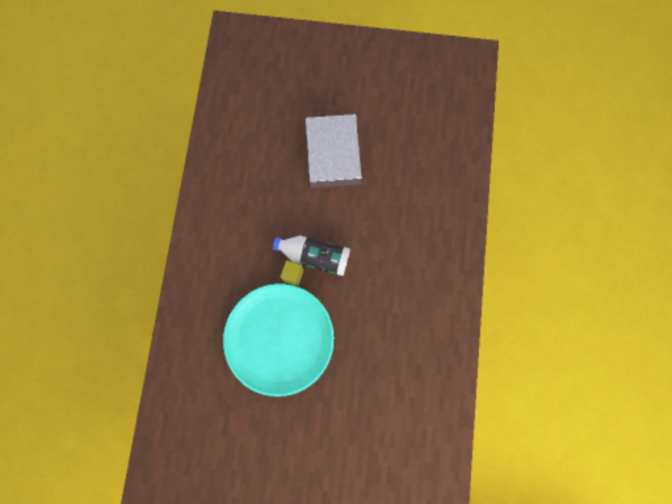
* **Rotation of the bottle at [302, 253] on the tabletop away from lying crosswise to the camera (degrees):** 15
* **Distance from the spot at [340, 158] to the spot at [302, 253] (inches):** 10.4
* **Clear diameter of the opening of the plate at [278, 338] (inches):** 10.0
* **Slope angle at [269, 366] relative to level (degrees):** 0
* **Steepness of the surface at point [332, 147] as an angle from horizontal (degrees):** 0
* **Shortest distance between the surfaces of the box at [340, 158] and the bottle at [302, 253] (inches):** 5.4
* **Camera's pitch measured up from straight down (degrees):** 10
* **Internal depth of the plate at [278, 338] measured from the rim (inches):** 0.9
